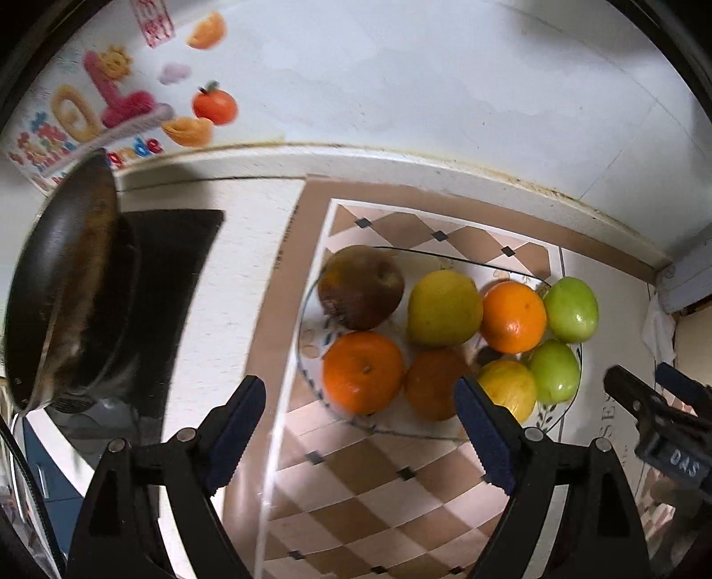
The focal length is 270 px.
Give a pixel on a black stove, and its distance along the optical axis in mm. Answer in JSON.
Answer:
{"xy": [178, 250], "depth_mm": 283}

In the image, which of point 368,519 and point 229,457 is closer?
point 229,457

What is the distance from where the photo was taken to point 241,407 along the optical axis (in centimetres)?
8.9

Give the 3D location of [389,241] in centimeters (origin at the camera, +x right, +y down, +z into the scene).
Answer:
(3.3, -6.3, 27.8)

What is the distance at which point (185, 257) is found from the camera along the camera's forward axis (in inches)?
11.01

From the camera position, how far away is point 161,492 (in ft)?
0.638

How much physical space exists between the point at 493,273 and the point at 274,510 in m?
0.311

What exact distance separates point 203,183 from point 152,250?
0.394 feet

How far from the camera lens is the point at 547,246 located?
27.3 centimetres

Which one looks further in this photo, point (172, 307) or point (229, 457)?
point (172, 307)

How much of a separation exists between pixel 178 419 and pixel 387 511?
0.230 metres

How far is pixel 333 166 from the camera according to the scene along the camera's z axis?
289 millimetres

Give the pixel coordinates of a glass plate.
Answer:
[312,312]

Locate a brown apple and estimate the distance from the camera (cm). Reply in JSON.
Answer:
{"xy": [361, 287], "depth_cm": 18.9}

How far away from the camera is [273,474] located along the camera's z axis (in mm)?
209

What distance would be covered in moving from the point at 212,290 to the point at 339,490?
24.1cm

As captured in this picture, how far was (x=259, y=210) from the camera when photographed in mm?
298

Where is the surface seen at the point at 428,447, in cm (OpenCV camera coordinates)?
(6.4, 13.0, 21.4)

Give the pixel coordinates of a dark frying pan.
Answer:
(62,294)

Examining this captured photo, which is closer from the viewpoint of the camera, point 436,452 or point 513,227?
point 436,452

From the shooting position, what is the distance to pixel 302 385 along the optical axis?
9.29 inches
